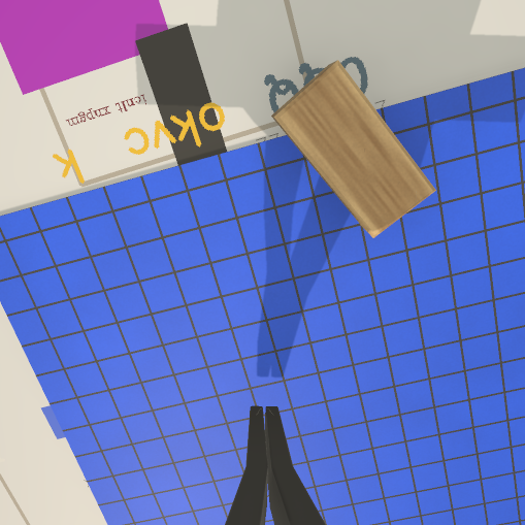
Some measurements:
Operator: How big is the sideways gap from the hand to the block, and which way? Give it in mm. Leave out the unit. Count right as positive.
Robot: 24
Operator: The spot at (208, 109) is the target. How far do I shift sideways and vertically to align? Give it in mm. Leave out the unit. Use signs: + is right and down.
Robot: [-19, -110]
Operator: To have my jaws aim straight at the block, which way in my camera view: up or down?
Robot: up
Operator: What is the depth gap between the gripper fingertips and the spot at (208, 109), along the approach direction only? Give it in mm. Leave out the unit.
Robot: 11
